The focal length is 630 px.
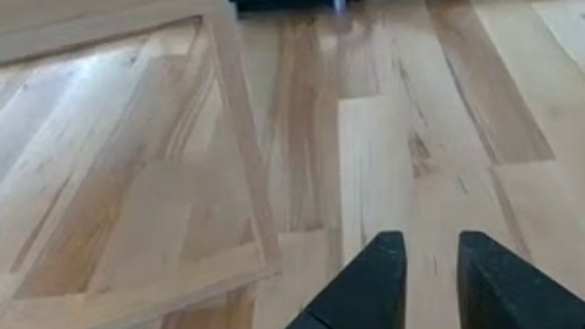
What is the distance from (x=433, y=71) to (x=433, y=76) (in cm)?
1.1

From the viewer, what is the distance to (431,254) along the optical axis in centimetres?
31.6

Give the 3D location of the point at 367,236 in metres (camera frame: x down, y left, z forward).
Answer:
(0.038, -0.041, 0.336)

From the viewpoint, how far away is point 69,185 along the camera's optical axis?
0.420 meters

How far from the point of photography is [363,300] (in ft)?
0.251

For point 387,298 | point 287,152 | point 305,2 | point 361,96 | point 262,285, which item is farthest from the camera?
point 305,2

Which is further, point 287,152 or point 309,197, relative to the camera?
point 287,152

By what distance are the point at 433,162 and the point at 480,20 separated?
220 mm

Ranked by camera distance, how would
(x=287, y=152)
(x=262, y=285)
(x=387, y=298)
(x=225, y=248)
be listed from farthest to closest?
(x=287, y=152) > (x=225, y=248) > (x=262, y=285) > (x=387, y=298)

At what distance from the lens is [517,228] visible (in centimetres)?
32.1

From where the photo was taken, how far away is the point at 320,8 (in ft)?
2.021

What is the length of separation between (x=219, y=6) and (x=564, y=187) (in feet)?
0.714

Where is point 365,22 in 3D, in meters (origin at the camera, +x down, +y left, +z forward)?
(-0.131, -0.068, 0.575)

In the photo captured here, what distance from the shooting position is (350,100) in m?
0.459

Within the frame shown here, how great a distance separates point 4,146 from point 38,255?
140 mm

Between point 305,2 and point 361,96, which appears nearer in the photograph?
point 361,96

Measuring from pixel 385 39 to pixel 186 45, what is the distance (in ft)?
0.582

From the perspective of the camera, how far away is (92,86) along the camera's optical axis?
1.759 feet

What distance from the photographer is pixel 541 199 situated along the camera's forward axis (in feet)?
1.100

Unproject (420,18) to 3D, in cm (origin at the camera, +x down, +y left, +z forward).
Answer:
(-13.3, -11.7, 56.3)

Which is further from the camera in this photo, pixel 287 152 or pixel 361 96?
pixel 361 96

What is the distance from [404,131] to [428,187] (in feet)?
0.206

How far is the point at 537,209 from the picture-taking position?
1.082 feet
